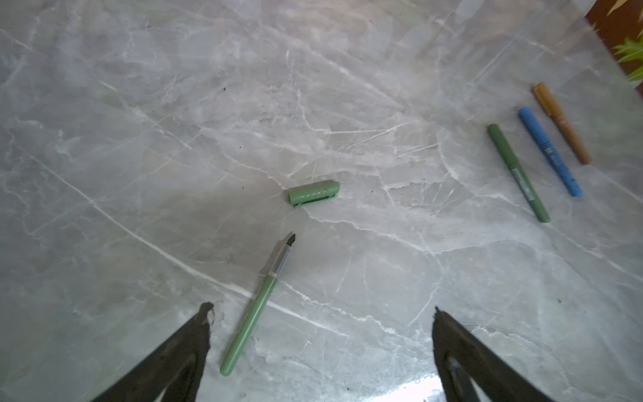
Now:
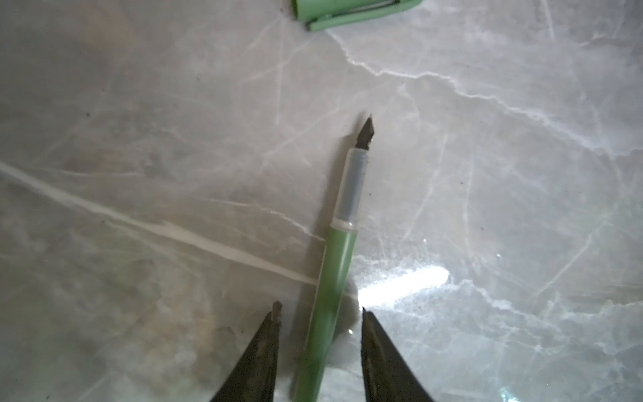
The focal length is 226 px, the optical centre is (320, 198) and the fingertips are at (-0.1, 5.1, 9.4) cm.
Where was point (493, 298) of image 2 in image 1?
[385, 327]
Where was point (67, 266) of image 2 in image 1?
[187, 302]
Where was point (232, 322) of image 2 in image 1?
[254, 334]
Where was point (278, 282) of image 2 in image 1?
[277, 313]
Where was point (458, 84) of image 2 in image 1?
[355, 224]
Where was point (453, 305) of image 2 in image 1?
[363, 329]
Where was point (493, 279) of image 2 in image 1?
[383, 316]
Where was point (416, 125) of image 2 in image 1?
[338, 241]
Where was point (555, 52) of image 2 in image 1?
[396, 211]
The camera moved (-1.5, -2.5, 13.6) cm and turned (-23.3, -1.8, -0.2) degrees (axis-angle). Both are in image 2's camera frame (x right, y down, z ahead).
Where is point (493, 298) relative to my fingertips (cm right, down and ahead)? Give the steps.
In image 1: (385, 327)
Lens distortion: small
Corrected for the turn = (385, 327) rotated by (23.3, 1.8, 0.2) degrees = (384, 224)
Disparity in x = 384 − 493 = -109 px
Pixels from centre = 384 − 320 = 64 px
Depth = (focal length × move right − pixels from centre × move ahead) ÷ disparity = (226 × (-1.5) − 64 × 13.6) ÷ (-109) = (-339 − 870.4) ÷ (-109) = -1209.4 ÷ (-109) = 11.1 cm
Right of the camera ≈ 8.6 cm
Down from the camera ≈ 4.6 cm
Offset = (right, down, depth) − fingertips = (8.6, 4.6, 11.1) − (-0.1, 5.1, 9.4) = (8.7, -0.5, 1.7) cm
Would closing now pinch that exact spot? no
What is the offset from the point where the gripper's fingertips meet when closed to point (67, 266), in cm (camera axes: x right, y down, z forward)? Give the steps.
In image 1: (187, 302)
Lens distortion: small
Corrected for the turn = (187, 302) rotated by (23.3, 1.8, 0.2) degrees = (208, 202)
Disparity in x = 208 − 67 = 141 px
Pixels from centre = 208 − 320 = -112 px
Depth = (focal length × move right − pixels from centre × move ahead) ÷ disparity = (226 × (-1.5) − (-112) × 13.6) ÷ 141 = (-339 − (-1523.2)) ÷ 141 = 1184.2 ÷ 141 = 8.4 cm
Right of the camera = (x − centre x) × depth ÷ focal length = (67 − 320) × 8.4 ÷ 226 = -9.4 cm
Down from the camera = (y − centre y) × depth ÷ focal length = (266 − 198) × 8.4 ÷ 226 = 2.5 cm
Offset = (right, down, depth) − fingertips = (-9.4, 2.5, 8.4) − (-0.1, 5.1, 9.4) = (-9.3, -2.6, -1.0) cm
Would closing now pinch that exact spot? no
